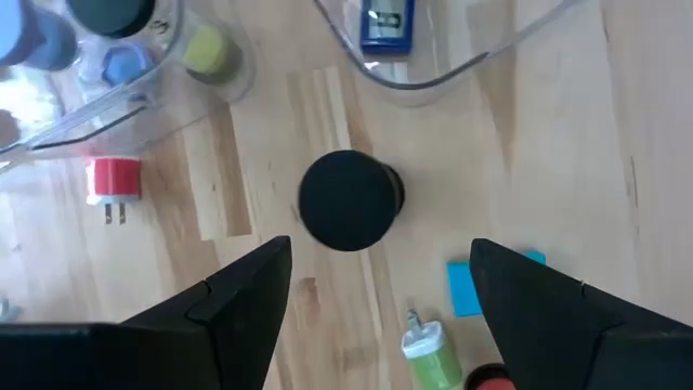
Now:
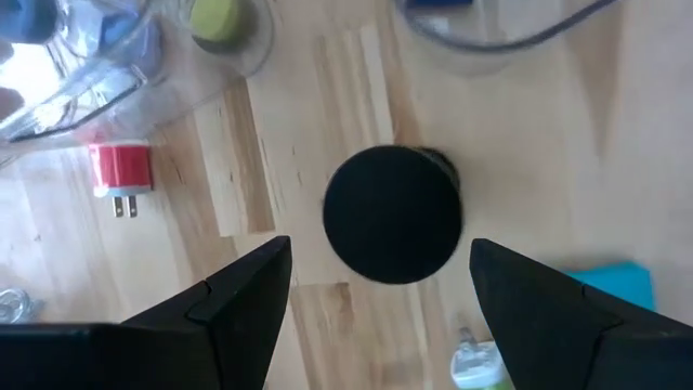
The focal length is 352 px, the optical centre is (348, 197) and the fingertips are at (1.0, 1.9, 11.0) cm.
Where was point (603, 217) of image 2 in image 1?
[512, 215]
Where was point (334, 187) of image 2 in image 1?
[306, 186]
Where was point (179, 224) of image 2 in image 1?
[163, 230]
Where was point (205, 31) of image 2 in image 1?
[197, 66]
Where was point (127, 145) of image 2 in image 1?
[120, 159]
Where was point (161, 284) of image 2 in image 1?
[143, 287]
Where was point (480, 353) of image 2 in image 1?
[424, 330]
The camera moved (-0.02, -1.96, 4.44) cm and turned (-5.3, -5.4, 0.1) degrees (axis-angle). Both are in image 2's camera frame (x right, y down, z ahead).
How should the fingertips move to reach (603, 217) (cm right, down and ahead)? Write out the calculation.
Match in image 1: (512, 215)
Lens distortion: small
With the camera's turn undone = (512, 215) rotated by (5.3, 5.4, -0.1) degrees = (554, 182)
Shift in x = 554 - 603 = -49 px
Pixels from centre = 554 - 348 = 206 px
Depth = (focal length * move right - pixels from centre * move ahead) / shift = (352 * (-0.02) - 206 * 4.44) / (-49) = (-7.04 - 914.64) / (-49) = -921.68 / (-49) = 18.8 cm
Right of the camera ≈ 13.8 cm
Down from the camera ≈ 1.1 cm
From the fingertips = (right, down, depth) - fingertips = (13.8, 1.1, 18.8) - (1.0, 1.9, 11.0) = (12.8, -0.8, 7.8) cm
Would closing now pinch that exact spot? no
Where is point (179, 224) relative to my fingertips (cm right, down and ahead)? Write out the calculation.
Match in image 1: (163, 230)
Lens distortion: small
With the camera's turn undone = (163, 230) rotated by (5.3, 5.4, -0.1) degrees = (204, 197)
Shift in y = 197 - 224 = -27 px
Pixels from centre = 197 - 197 = 0 px
Depth = (focal length * move down - pixels from centre * move ahead) / shift = (352 * (-1.96) - 0 * 4.44) / (-27) = (-689.92 - 0) / (-27) = -689.92 / (-27) = 25.6 cm
Right of the camera = (x - centre x) * depth / focal length = (179 - 348) * 25.6 / 352 = -12.3 cm
Down from the camera = (y - centre y) * depth / focal length = (224 - 197) * 25.6 / 352 = 2.0 cm
From the fingertips = (right, down, depth) - fingertips = (-12.3, 2.0, 25.6) - (1.0, 1.9, 11.0) = (-13.3, 0.1, 14.6) cm
Would closing now pinch that exact spot? no
